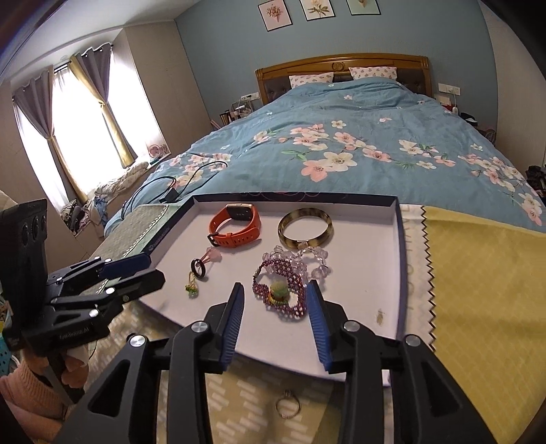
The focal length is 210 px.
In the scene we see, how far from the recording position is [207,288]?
0.212 m

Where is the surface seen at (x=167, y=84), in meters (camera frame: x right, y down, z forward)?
(-1.287, -1.826, 1.778)

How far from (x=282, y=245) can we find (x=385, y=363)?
174 mm

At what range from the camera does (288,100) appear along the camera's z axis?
139.1 centimetres

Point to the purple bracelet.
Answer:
(293, 283)

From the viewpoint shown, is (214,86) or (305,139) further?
(214,86)

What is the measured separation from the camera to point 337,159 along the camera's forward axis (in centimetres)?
48.7

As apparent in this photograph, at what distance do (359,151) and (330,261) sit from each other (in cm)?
44.4

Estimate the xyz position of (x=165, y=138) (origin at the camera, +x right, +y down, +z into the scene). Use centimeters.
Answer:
(-126.9, -114.4, 201.6)

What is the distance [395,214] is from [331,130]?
591 millimetres

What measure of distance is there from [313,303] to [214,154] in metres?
0.985

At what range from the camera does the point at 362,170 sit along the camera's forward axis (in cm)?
43.7

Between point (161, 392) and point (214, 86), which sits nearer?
point (161, 392)

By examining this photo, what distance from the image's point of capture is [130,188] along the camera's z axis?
69.24 inches

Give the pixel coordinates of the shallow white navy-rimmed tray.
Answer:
[400, 246]

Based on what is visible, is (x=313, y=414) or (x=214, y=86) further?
(x=214, y=86)

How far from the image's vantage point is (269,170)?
498 mm

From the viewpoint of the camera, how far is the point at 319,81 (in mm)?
1490

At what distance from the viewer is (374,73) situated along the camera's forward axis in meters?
1.213

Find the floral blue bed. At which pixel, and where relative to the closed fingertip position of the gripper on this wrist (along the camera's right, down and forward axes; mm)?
(358, 113), offset (429, -663, 740)
